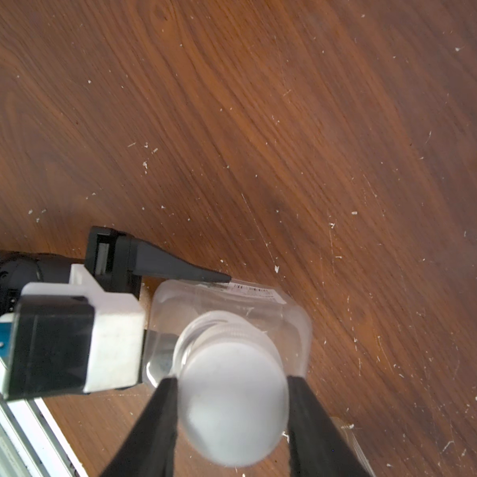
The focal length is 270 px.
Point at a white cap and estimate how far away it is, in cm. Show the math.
Pixel: (227, 363)
Edges: (178, 395), (286, 380)
Apparent span = sqrt((286 - 178)^2 + (395 - 380)^2) = 109 px
Physical span: about 3.6 cm
Distance = focal length * physical span / apparent span = 270 * 3.6 / 109 = 8.9 cm
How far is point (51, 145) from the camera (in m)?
0.280
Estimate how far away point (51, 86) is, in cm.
28.1
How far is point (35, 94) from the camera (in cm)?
28.2
